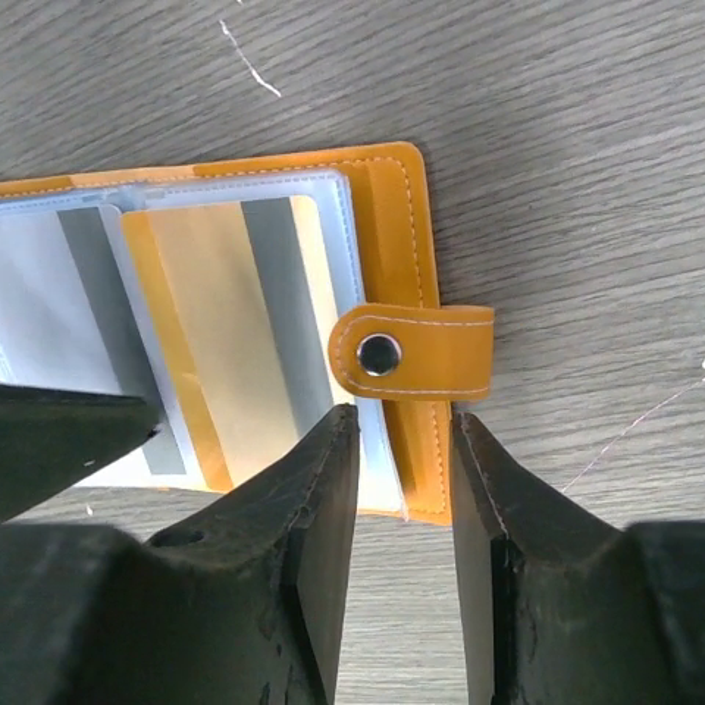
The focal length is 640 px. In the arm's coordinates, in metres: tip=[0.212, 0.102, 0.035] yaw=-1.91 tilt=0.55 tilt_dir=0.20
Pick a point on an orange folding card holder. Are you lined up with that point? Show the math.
Orange folding card holder: at (439, 334)
Spot straight below the gripper: (432, 379)
Offset right in the picture ≈ 0.008 m
Offset up in the picture ≈ 0.024 m
Picture right, in the arm's axes = (cos(yaw), sin(yaw)) = (cos(-1.91), sin(-1.91)) = (-0.333, -0.943)
Picture up, in the arm's axes = (-sin(yaw), cos(yaw)) = (0.943, -0.333)
Move = offset right * picture right + offset up * picture up = 0.008 * (-0.333, -0.943) + 0.024 * (0.943, -0.333) = (0.020, -0.016) m
Goal = tip + move = (0.212, 0.102) + (0.020, -0.016) = (0.232, 0.086) m
Distance to move = sqrt(0.020^2 + (-0.016)^2) = 0.026 m
Lined up (within 0.02 m)? 0.026 >= 0.02, so no
